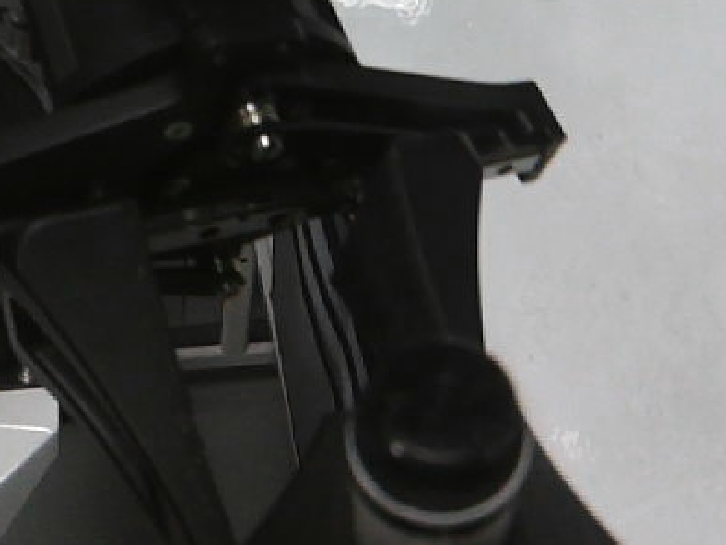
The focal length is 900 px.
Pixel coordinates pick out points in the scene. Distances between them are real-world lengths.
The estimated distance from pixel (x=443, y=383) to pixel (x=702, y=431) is 0.256 m.
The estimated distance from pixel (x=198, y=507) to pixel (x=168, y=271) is 0.055 m.
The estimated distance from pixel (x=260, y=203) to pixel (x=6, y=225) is 0.050 m.
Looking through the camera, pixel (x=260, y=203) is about 0.194 m away.
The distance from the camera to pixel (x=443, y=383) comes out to 0.086 m.
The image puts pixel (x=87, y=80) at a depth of 0.180 m.
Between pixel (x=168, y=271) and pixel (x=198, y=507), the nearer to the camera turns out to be pixel (x=198, y=507).
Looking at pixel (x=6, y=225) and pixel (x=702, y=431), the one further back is pixel (x=702, y=431).
